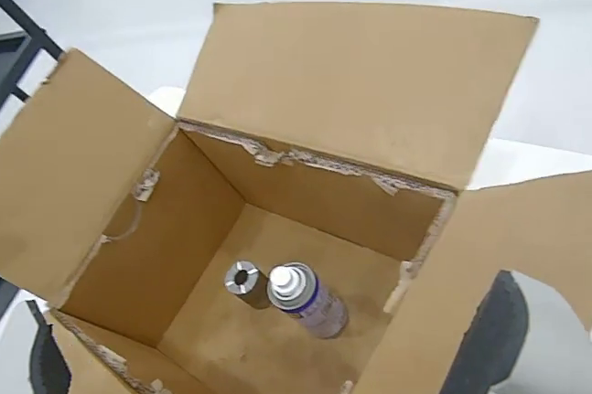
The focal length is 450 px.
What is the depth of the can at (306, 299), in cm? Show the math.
True size ≈ 3.8 cm
Edge pixels: (293, 317), (320, 281)
Size in pixels = √((320 − 293)² + (317 − 281)²) = 45 px
Depth = focal length × true size / size in pixels = 450 × 3.8 / 45 = 38.0 cm
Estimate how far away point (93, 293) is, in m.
0.448
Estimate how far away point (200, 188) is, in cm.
50.4
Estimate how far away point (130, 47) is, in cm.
217.2
